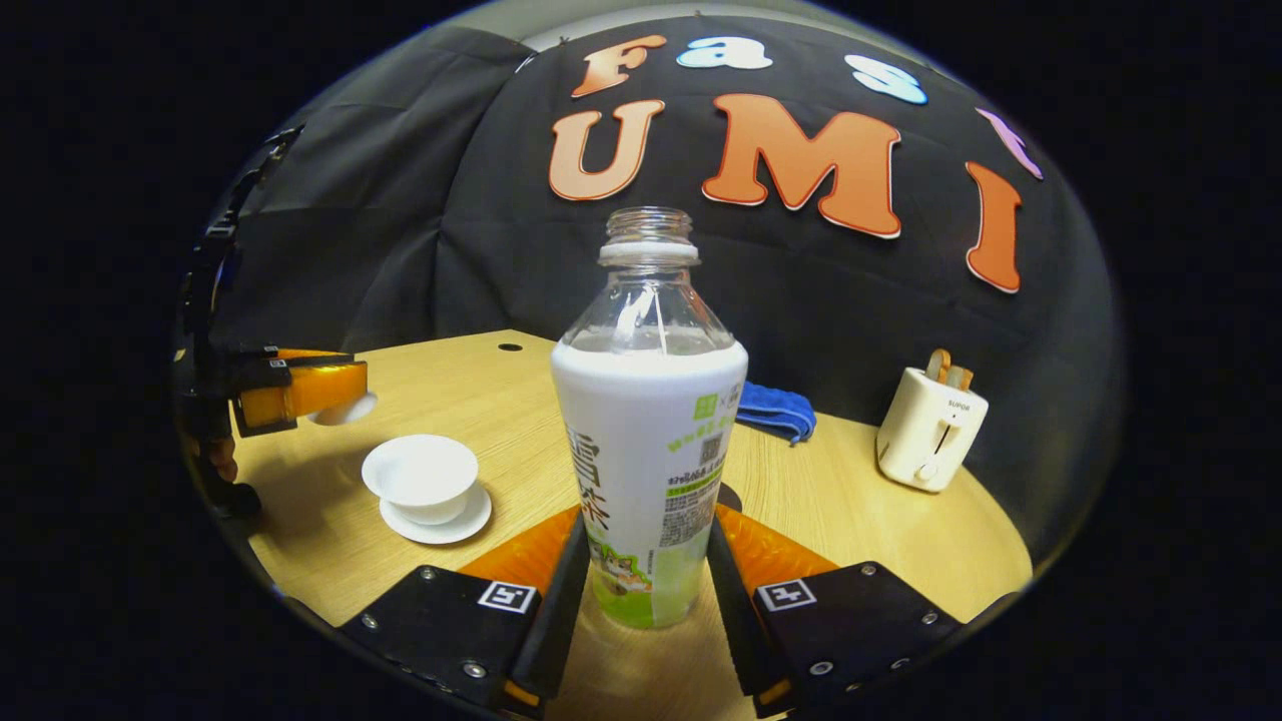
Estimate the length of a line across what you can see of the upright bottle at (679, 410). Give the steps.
True size ≈ 5.1 cm
Edges: (568, 432), (740, 399)
Size in pixels = √((740 − 568)² + (432 − 399)²) = 175 px
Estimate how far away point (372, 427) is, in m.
0.313
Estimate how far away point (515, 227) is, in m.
0.702
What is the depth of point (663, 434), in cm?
8.1
